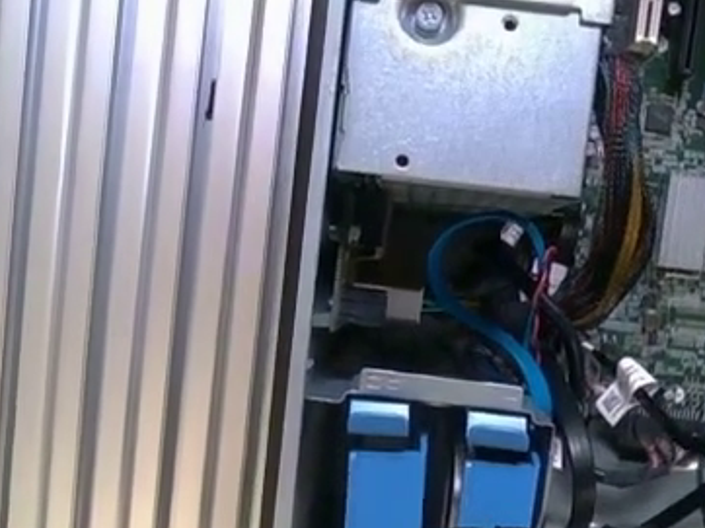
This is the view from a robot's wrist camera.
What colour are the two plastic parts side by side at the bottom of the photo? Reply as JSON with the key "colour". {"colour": "blue"}
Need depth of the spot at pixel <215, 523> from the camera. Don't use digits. Thirty-six centimetres
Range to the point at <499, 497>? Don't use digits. Twenty centimetres
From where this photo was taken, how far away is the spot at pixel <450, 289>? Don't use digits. Twenty-seven centimetres
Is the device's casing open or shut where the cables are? Open, with the insides exposed.
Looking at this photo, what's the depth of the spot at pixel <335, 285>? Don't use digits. Twenty-two centimetres
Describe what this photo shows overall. The photo looks into the inside of an electronic device that resembles a computer. A ridged metal panel fills the left side, with a plain metal box and bundled cables to its right. Part of a circuit board shows along the right edge, and two plastic-fronted parts sit in a holder at the bottom.
